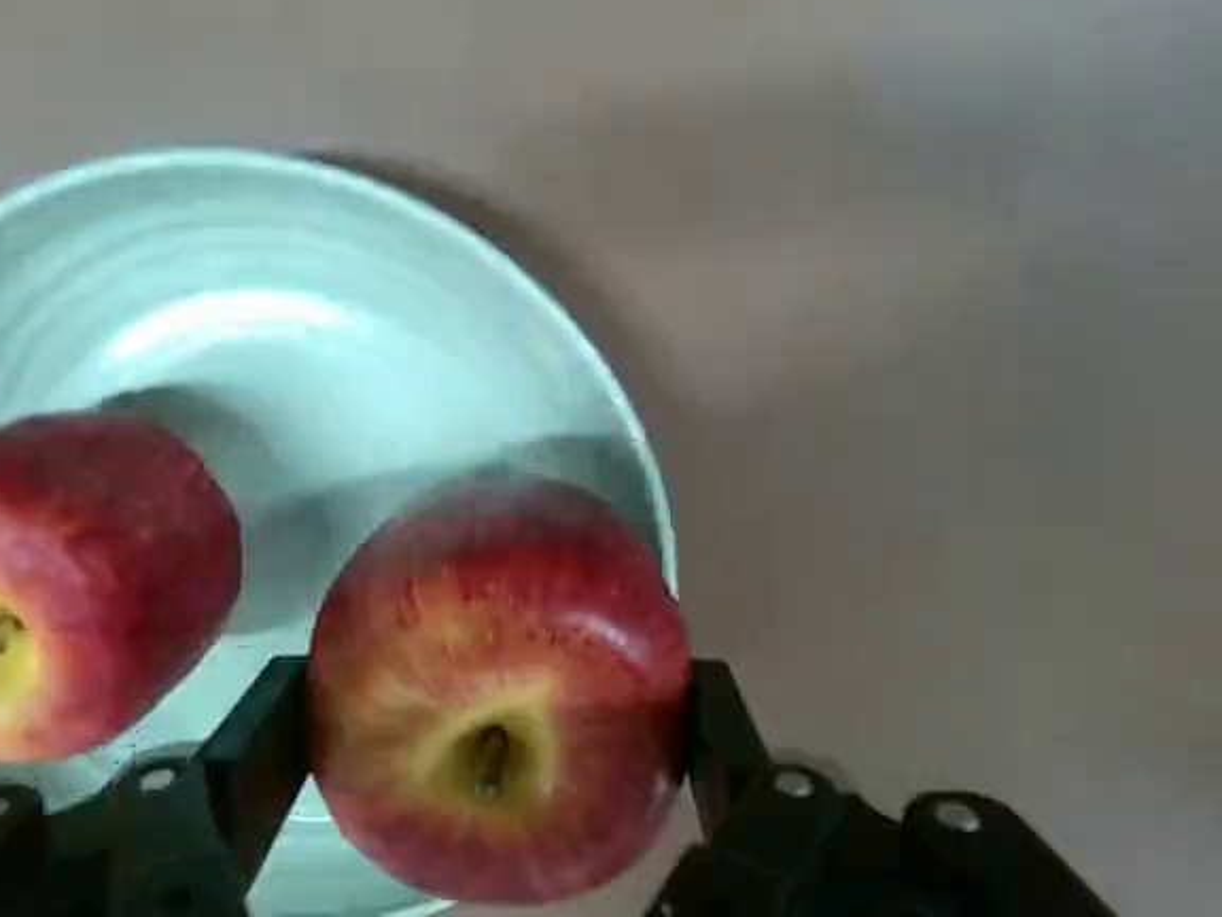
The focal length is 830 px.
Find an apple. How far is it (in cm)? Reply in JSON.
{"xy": [56, 567], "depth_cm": 15.0}
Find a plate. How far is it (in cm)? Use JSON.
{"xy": [353, 353], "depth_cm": 19.3}
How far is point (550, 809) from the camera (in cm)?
14.2
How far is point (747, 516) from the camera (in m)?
0.209
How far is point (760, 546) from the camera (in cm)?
21.1
